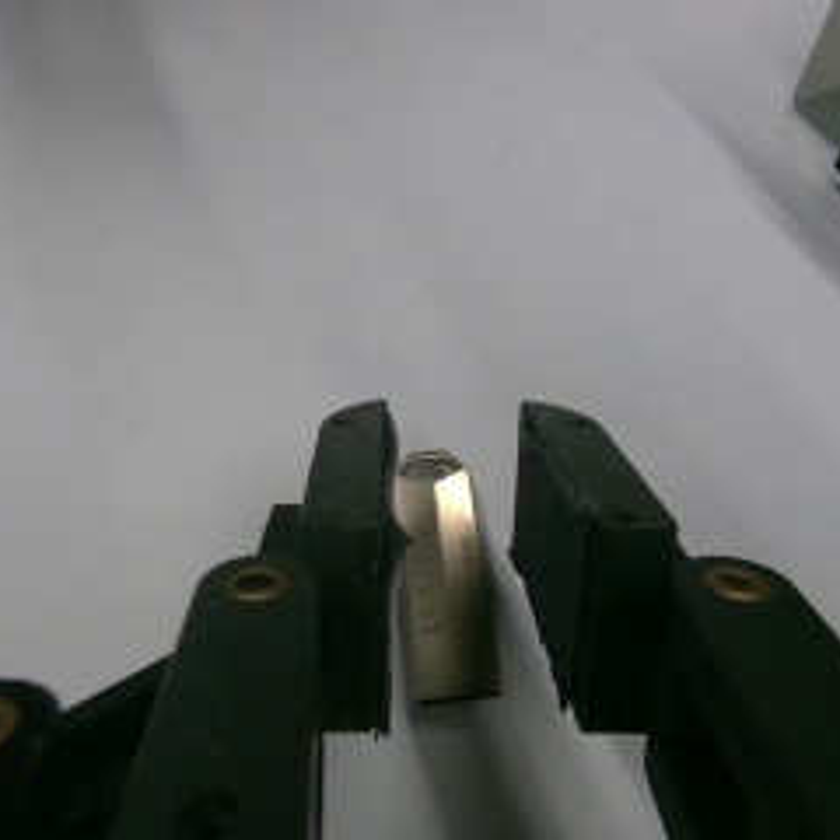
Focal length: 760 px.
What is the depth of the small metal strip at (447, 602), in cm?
11.7
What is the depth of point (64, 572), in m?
0.121
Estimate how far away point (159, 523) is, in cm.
12.4
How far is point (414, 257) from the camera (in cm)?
15.1
